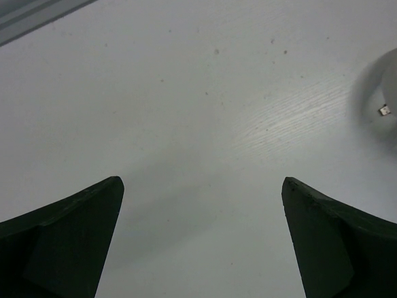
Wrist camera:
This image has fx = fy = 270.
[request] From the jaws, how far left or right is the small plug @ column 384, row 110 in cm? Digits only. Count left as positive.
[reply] -27.4
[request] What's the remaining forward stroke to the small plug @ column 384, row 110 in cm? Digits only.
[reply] 22.6
